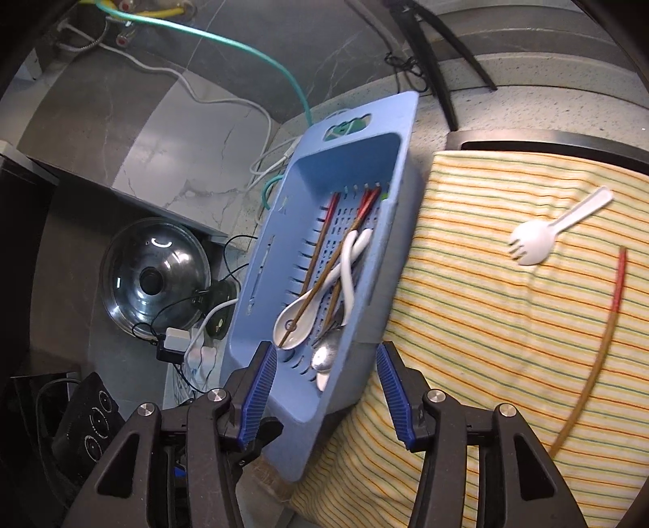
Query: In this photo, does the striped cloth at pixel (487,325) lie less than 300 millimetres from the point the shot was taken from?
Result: Yes
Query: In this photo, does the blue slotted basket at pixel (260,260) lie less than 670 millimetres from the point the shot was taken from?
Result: Yes
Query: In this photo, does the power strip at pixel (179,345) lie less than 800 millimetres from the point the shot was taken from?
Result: Yes
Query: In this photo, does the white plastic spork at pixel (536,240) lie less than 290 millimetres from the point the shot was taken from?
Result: Yes
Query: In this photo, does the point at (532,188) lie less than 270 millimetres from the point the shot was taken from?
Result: Yes
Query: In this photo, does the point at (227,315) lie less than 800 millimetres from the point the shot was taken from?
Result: Yes
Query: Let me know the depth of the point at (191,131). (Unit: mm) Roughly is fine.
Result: Estimated at 377 millimetres.
